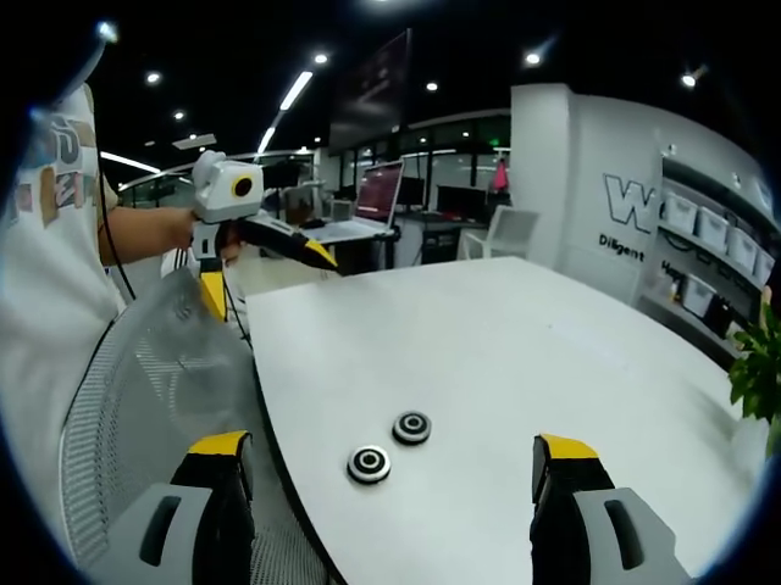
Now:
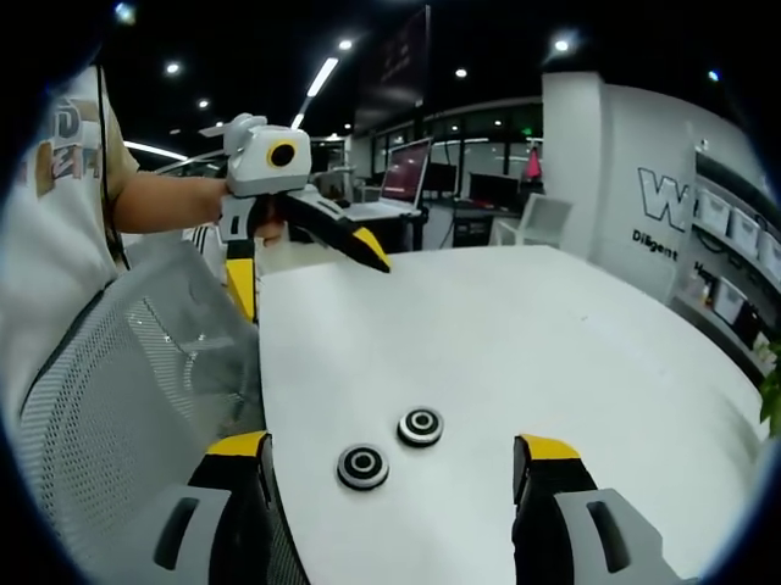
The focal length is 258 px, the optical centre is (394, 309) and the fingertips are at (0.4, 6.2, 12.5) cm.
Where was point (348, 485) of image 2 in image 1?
[357, 480]
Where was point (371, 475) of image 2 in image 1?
[376, 471]
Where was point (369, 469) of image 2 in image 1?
[374, 466]
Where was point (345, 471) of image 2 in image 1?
[355, 467]
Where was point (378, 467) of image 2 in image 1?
[382, 464]
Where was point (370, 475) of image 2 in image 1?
[376, 470]
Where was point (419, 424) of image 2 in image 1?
[410, 426]
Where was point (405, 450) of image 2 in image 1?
[400, 448]
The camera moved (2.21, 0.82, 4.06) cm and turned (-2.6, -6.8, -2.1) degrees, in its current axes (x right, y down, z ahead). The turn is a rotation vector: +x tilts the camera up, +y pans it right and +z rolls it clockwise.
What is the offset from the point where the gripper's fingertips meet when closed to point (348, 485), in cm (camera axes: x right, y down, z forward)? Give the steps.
Match in image 1: (357, 480)
Lens distortion: significant, but it mostly cancels in the depth
With the camera's turn undone = (357, 480) rotated by (2.6, 6.8, 2.1) degrees = (383, 461)
Parallax in x = 383 - 348 = 35 px
Pixels from centre = 383 - 394 = -11 px
Depth = (focal length * move right - pixels from centre * move ahead) / parallax = (258 * 2.21 - (-11) * 4.06) / 35 = (570.18 - (-44.66)) / 35 = 614.84 / 35 = 17.6 cm
Right of the camera: about -3.8 cm
Down from the camera: about 14.7 cm
From the fingertips = (right, down, depth) - fingertips = (-3.8, 14.7, 17.6) - (0.4, 6.2, 12.5) = (-4.2, 8.5, 5.1) cm
Between the fingers? no
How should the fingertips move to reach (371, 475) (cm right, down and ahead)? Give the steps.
Match in image 1: (376, 471)
Lens distortion: significant, but it mostly cancels in the depth
With the camera's turn undone = (376, 471) rotated by (2.6, 6.8, 2.1) degrees = (401, 455)
Parallax in x = 401 - 371 = 30 px
Pixels from centre = 401 - 394 = 7 px
Depth = (focal length * move right - pixels from centre * move ahead) / parallax = (258 * 2.21 - 7 * 4.06) / 30 = (570.18 - 28.42) / 30 = 541.76 / 30 = 18.1 cm
Right of the camera: about -1.9 cm
Down from the camera: about 13.8 cm
From the fingertips = (right, down, depth) - fingertips = (-1.9, 13.8, 18.1) - (0.4, 6.2, 12.5) = (-2.3, 7.6, 5.6) cm
Between the fingers? no
